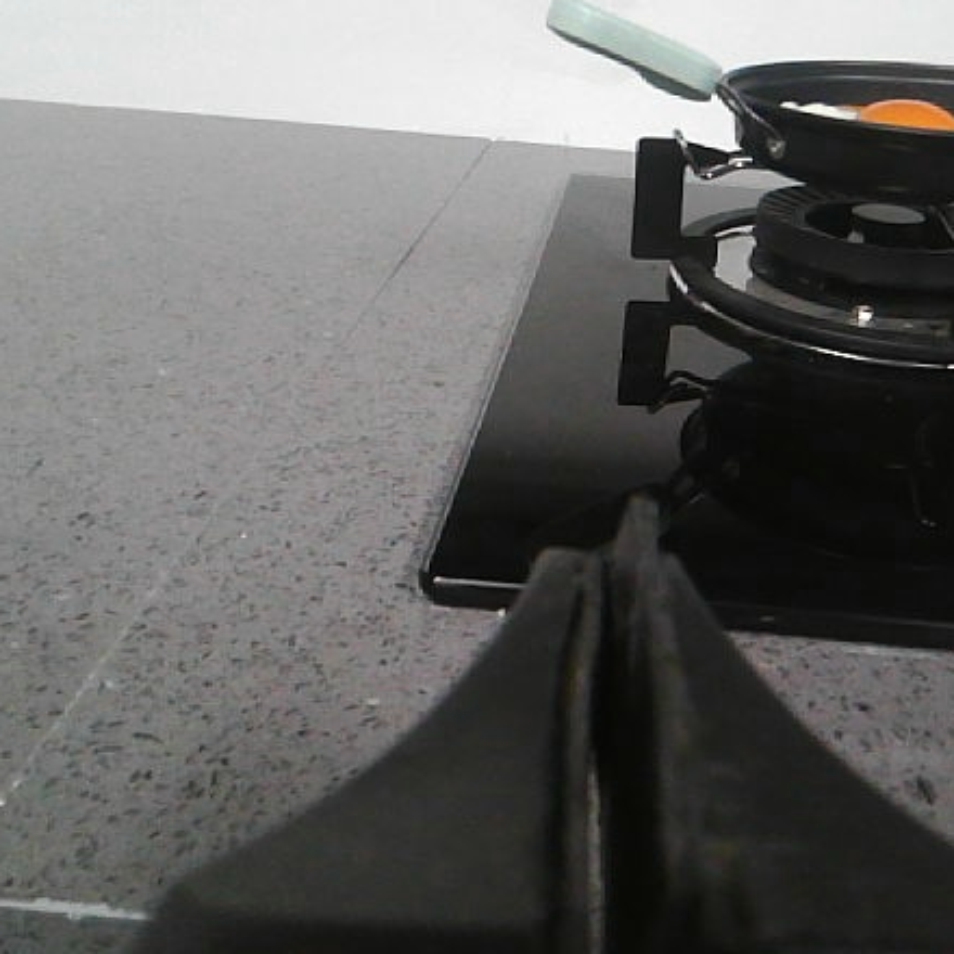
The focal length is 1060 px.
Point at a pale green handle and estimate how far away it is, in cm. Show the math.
Location: (673, 66)
Endpoints: (552, 6), (715, 88)
Size in pixels = √((715 − 552)² + (88 − 6)²) = 182 px
True size ≈ 6.2 cm
Distance from the camera = focal length × true size ÷ size in pixels = 1060 × 6.2 ÷ 182 = 36.1 cm
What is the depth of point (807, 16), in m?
0.67
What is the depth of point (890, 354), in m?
0.38
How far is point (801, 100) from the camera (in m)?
0.49
